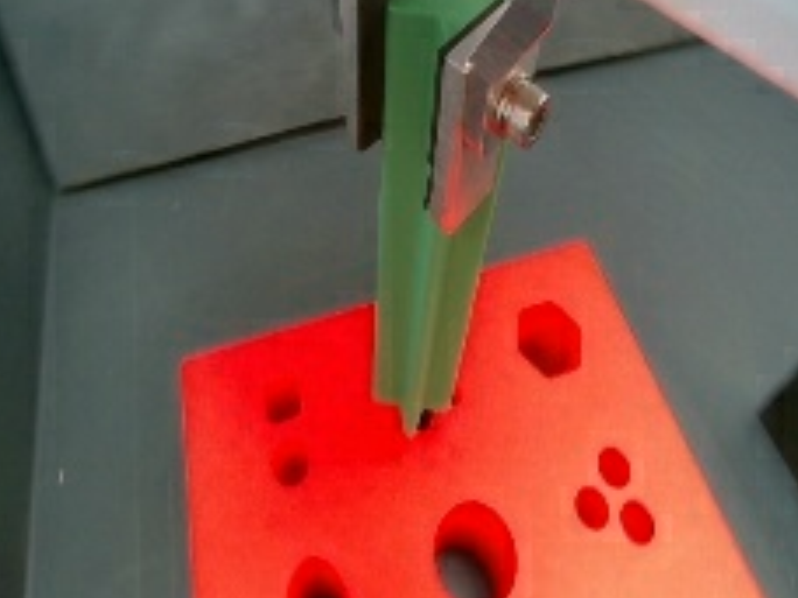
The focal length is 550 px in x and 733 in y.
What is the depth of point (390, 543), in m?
0.237
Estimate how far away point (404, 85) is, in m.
0.133
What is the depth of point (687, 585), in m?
0.230
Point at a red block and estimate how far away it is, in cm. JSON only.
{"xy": [561, 466], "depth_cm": 25.4}
